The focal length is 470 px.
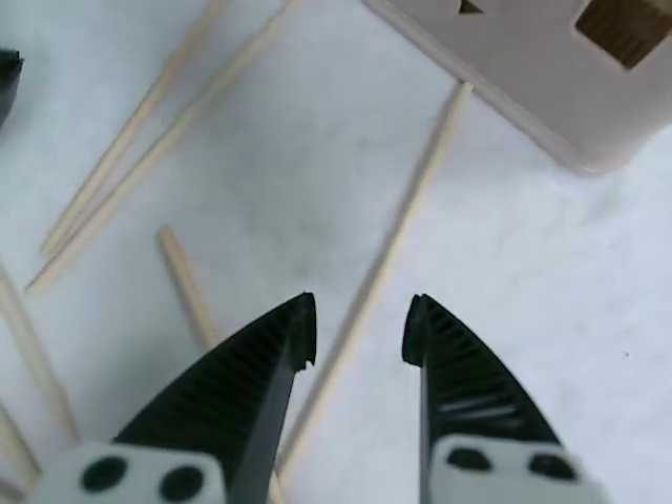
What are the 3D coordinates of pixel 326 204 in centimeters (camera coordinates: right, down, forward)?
(-0.9, -2.0, 19.6)

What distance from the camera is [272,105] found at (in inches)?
8.08

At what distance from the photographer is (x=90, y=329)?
0.19 metres

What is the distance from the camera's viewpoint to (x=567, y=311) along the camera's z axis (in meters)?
0.18

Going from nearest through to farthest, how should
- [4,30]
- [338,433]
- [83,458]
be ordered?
1. [83,458]
2. [338,433]
3. [4,30]

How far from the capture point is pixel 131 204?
0.20 meters

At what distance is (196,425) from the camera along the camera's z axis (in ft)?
0.28

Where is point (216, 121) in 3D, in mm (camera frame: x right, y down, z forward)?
(-56, -56, 204)

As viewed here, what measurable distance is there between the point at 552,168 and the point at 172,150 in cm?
16.0

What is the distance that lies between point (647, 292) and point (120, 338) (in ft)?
0.68

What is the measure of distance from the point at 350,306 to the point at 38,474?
0.435 ft

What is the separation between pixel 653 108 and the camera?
6.01 inches

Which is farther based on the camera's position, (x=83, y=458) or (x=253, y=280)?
(x=253, y=280)

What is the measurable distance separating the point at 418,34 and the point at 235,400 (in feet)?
0.58

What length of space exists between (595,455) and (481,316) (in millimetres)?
64

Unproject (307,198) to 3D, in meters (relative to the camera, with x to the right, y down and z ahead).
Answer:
(-0.017, -0.022, 0.196)

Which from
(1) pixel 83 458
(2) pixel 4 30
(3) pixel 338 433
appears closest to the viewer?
(1) pixel 83 458

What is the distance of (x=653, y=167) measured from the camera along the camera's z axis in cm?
19.7

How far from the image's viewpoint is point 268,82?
0.21 m

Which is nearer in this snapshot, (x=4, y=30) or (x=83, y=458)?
(x=83, y=458)

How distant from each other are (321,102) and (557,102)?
9.4 cm

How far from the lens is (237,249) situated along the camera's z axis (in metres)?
0.19
